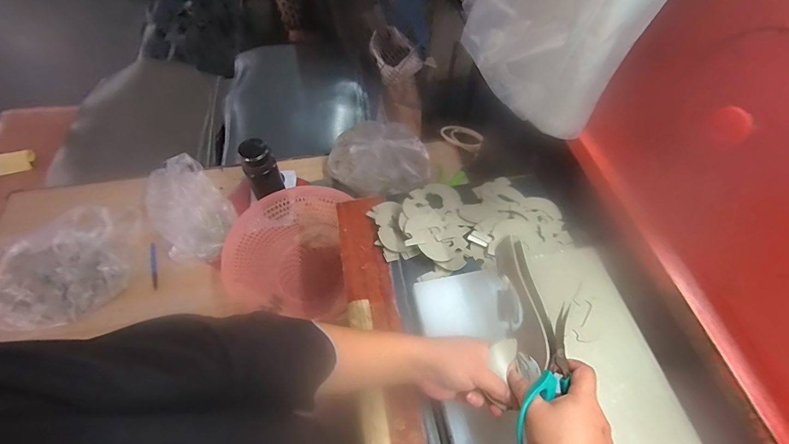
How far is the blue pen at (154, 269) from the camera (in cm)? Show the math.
Opposite edges: (152, 242), (155, 290)
True span across the line of sight ~ 11.2 cm
Span in pixels = sqrt((155 - 152)**2 + (290 - 242)**2) = 48 px
Focal length ~ 360 px
Distance = focal length * true span / span in pixels = 360 * 11.2 / 48 = 84.0 cm
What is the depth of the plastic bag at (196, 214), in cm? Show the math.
Opposite edges: (152, 171), (219, 255)
True span across the line of sight ~ 26.2 cm
Span in pixels = sqrt((219 - 152)**2 + (255 - 171)**2) = 107 px
Distance = focal length * true span / span in pixels = 360 * 26.2 / 107 = 88.1 cm
